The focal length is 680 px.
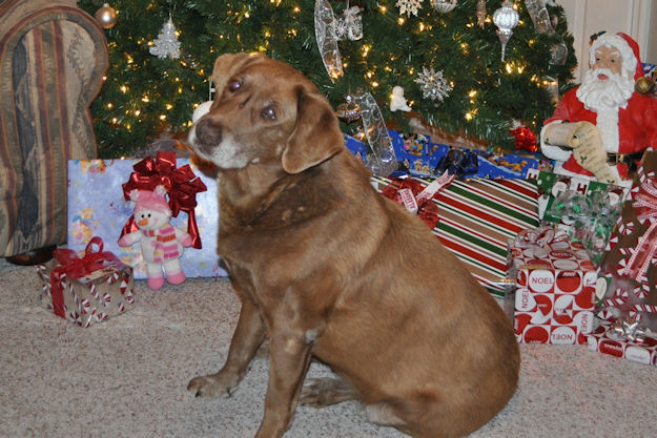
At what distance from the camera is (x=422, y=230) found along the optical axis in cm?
178

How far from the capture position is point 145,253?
2615 millimetres

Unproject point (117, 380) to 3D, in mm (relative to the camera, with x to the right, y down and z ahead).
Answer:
(-643, 493, 2080)

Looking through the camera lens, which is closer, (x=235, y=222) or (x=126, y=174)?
(x=235, y=222)

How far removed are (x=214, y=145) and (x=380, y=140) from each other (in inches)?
53.9

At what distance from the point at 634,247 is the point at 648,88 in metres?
0.87

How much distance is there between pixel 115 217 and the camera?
2.69 meters

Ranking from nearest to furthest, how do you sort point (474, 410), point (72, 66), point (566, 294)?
point (474, 410), point (566, 294), point (72, 66)

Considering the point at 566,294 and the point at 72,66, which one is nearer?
the point at 566,294

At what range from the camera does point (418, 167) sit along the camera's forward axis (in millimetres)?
3193

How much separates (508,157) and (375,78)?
2.64ft

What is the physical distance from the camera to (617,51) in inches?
112

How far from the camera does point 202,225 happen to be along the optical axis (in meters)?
2.75

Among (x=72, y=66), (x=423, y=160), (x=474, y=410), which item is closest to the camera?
(x=474, y=410)

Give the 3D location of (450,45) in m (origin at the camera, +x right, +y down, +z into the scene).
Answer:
(0.51, -0.73, 2.87)

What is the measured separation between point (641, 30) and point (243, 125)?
3.27m

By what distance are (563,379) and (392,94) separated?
1.34 m

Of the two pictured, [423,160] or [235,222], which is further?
[423,160]

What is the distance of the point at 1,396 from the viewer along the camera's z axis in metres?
1.98

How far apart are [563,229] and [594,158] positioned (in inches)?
15.2

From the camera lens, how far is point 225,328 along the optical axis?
2.41m

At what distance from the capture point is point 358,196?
1.72 metres

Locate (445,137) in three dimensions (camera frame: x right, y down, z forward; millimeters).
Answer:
(723, -508, 4230)
